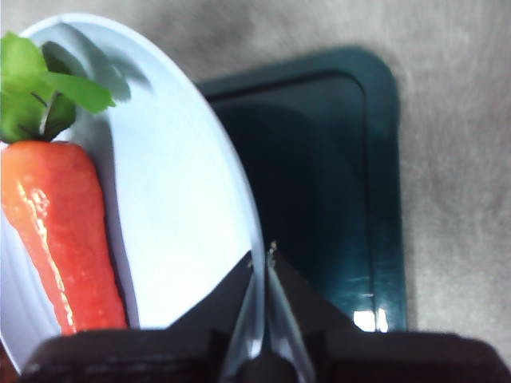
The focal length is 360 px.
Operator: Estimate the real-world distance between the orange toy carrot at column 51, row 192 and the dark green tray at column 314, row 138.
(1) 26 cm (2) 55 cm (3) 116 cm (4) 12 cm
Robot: 4
